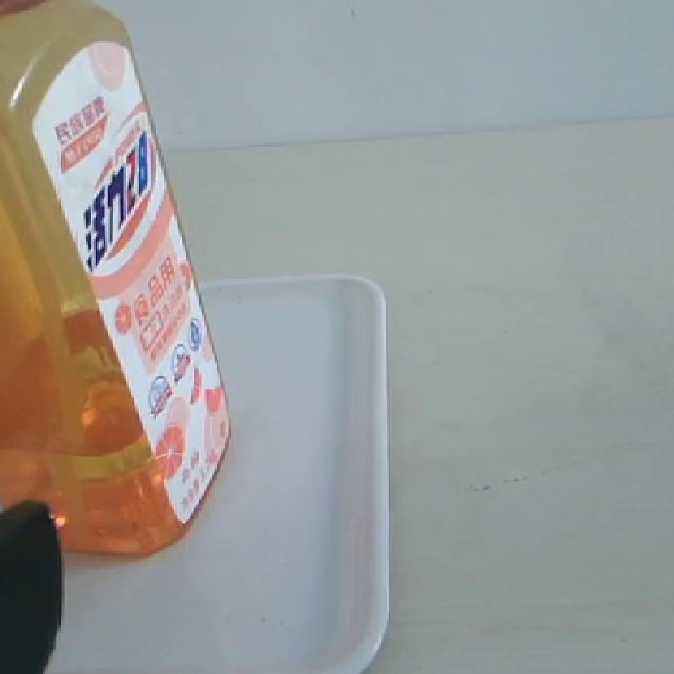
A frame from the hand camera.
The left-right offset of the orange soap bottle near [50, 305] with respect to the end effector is 11.0 centimeters left.
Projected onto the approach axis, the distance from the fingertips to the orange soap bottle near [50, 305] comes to 14.6 centimeters.
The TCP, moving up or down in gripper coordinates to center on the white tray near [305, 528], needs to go 12.0 centimeters down.
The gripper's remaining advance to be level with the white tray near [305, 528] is 19.1 centimeters.
